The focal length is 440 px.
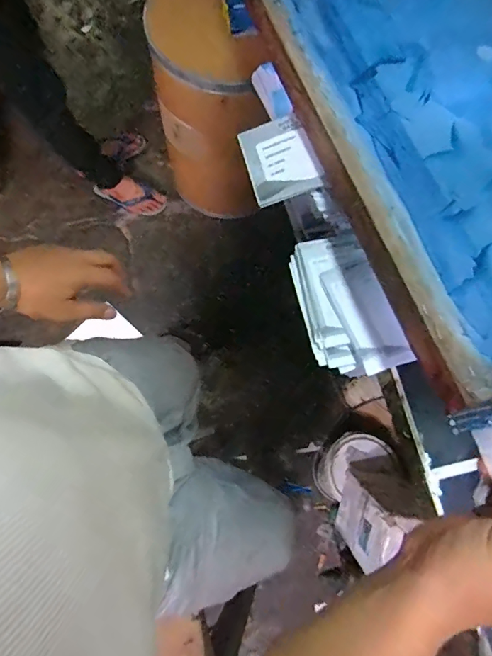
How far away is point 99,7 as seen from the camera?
1.539 m

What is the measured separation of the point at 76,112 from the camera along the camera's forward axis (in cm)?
138.3

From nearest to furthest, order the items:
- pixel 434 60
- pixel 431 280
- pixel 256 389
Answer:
1. pixel 431 280
2. pixel 434 60
3. pixel 256 389

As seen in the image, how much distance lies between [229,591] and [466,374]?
1.362ft

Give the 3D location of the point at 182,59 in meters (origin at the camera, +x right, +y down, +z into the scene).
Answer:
(-0.148, -0.627, 1.029)

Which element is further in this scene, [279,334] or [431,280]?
[279,334]

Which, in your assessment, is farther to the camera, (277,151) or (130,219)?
(130,219)

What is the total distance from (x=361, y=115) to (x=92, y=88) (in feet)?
4.378

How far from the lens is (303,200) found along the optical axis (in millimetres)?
548

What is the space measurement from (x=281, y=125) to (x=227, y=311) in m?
0.791

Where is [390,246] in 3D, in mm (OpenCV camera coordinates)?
(130, -73, 395)

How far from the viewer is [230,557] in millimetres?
549

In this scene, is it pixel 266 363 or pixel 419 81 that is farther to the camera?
pixel 266 363

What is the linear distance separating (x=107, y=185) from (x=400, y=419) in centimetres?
116.3

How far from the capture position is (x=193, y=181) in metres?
1.297

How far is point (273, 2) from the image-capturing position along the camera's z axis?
1.640ft

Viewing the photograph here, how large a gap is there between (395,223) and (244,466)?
0.941 meters

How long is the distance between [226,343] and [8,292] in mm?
826

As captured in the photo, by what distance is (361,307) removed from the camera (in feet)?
1.528

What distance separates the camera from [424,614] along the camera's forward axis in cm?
26.8

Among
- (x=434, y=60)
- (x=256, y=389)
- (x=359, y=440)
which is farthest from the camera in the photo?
(x=256, y=389)

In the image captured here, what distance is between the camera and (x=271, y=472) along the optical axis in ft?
3.962

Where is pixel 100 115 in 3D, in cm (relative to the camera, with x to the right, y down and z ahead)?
(-46.6, -68.2, 141.0)
